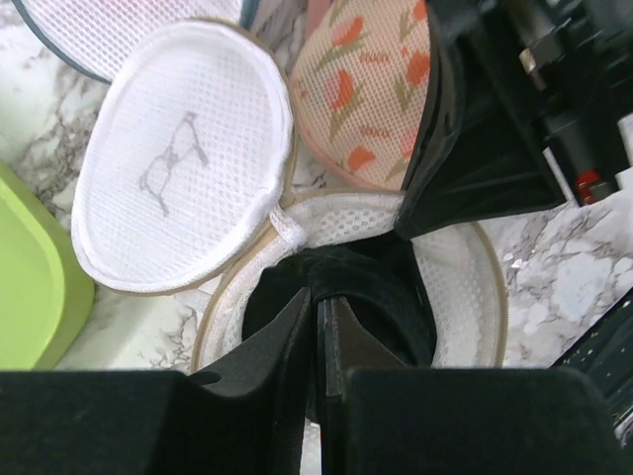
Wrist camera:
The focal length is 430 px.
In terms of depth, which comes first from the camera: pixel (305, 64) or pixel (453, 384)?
pixel (453, 384)
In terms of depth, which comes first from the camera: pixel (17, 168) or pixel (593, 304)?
pixel (593, 304)
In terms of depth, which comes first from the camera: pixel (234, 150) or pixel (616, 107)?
pixel (616, 107)
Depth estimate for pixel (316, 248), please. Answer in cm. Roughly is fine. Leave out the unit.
22
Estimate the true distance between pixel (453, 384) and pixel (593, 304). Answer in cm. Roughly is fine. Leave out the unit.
36
